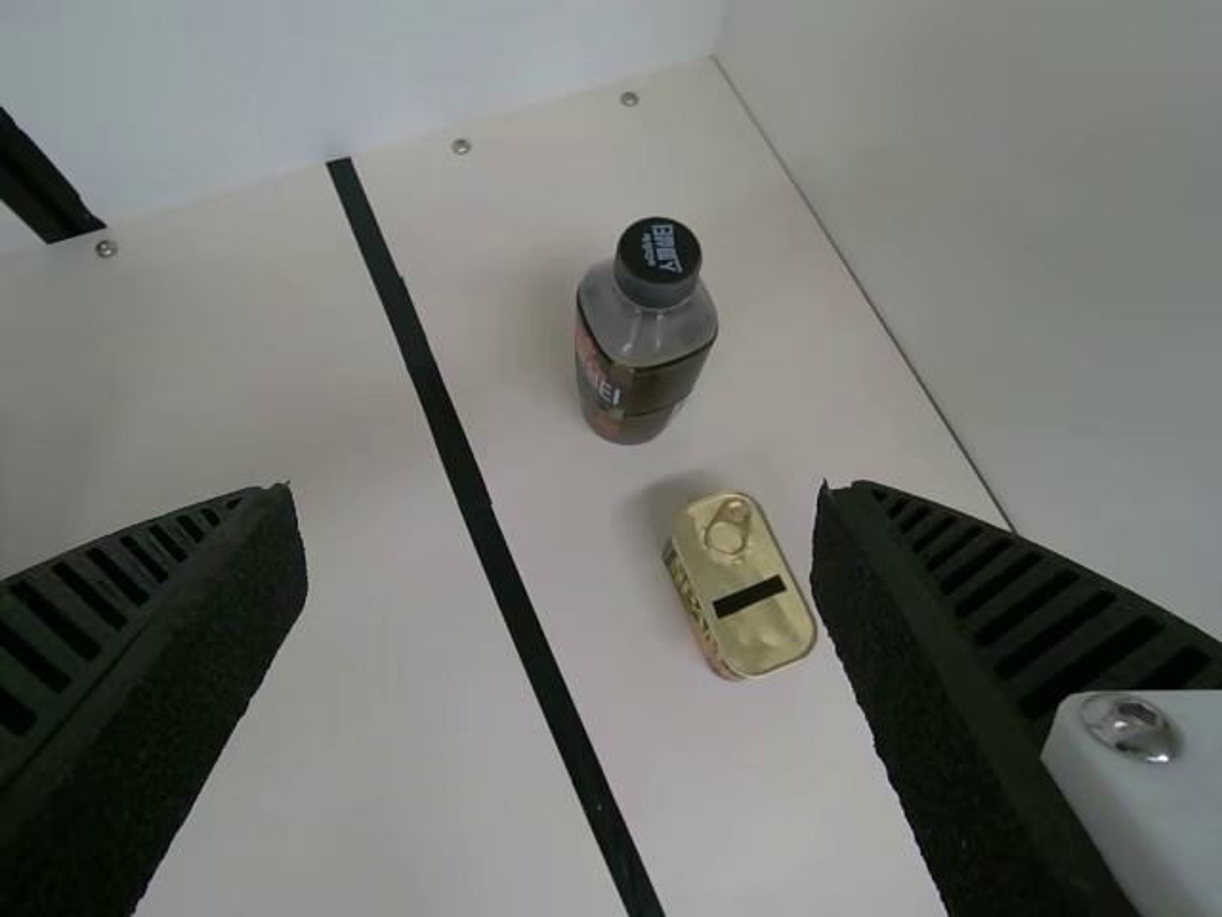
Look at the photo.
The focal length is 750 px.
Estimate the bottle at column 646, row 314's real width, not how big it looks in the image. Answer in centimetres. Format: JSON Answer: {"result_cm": 7.2}
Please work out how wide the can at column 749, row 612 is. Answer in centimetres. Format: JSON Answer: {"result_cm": 6.1}
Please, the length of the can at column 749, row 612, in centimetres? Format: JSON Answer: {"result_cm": 9.9}
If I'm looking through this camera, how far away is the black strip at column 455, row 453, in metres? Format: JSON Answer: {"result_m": 0.474}
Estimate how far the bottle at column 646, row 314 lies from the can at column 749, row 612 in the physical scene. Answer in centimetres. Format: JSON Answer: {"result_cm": 17.0}
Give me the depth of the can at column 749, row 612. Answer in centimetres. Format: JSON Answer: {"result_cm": 40.6}
